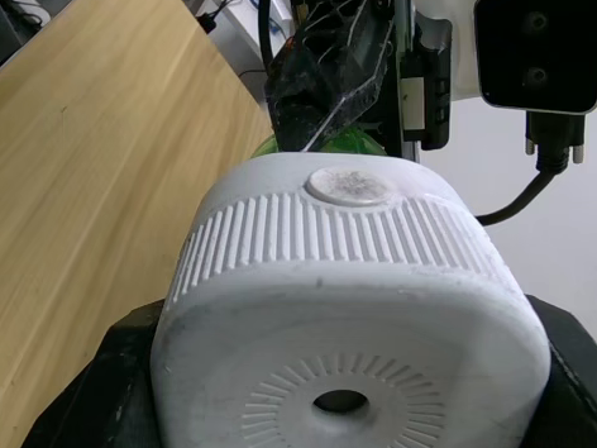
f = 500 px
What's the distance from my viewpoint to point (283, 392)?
Point (283, 392) sits about 7 cm away.

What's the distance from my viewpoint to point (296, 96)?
Point (296, 96) sits about 11 cm away.

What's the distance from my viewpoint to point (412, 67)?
Point (412, 67) sits about 16 cm away.

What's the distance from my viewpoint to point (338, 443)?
Point (338, 443) sits about 8 cm away.

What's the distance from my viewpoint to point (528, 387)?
Point (528, 387) sits about 7 cm away.

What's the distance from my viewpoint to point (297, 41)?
Point (297, 41) sits about 13 cm away.

